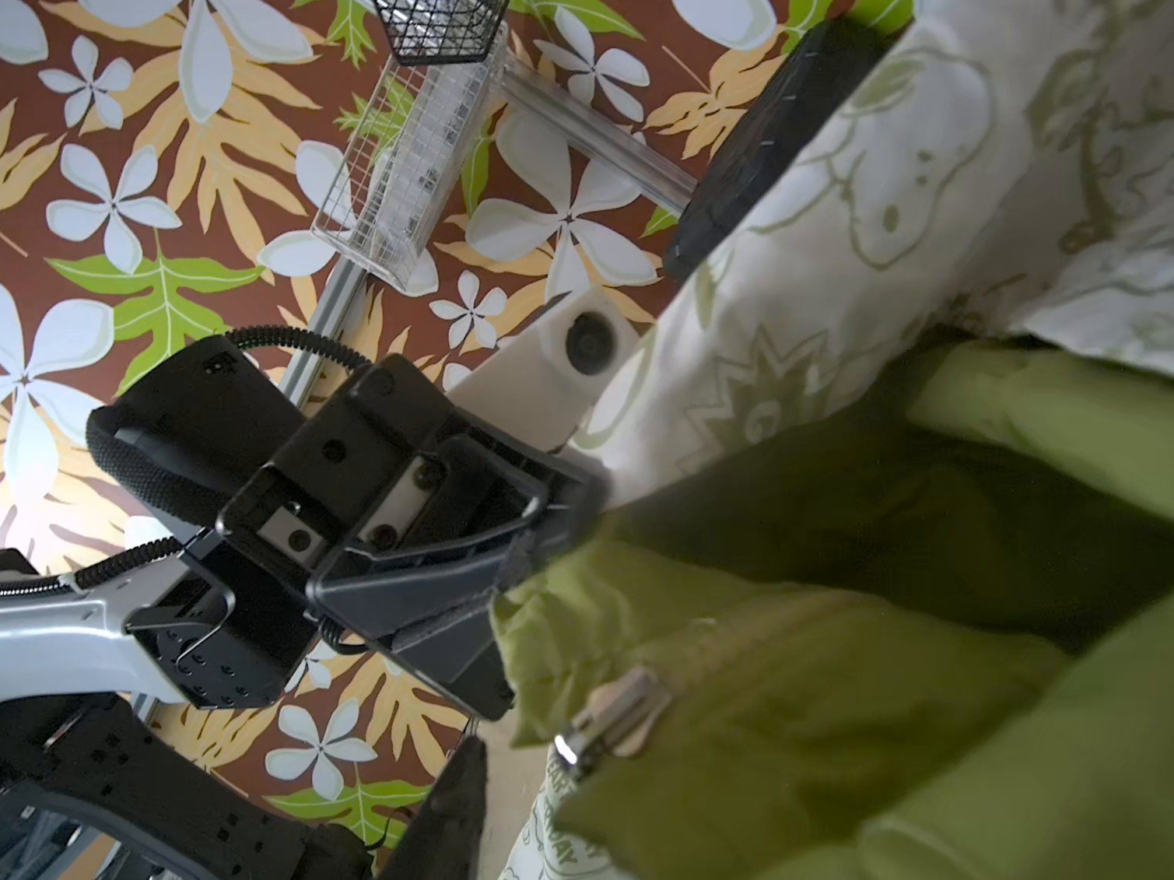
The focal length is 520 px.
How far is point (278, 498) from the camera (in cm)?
14.9
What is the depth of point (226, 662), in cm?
23.0
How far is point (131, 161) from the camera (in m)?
0.647
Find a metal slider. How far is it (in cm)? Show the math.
Pixel: (610, 726)
Edge pixels: (587, 701), (643, 745)
Apparent size = √((643 - 587)² + (745 - 701)²) = 71 px
True size ≈ 1.0 cm
Depth = focal length × true size / apparent size = 520 × 1.0 / 71 = 7.3 cm
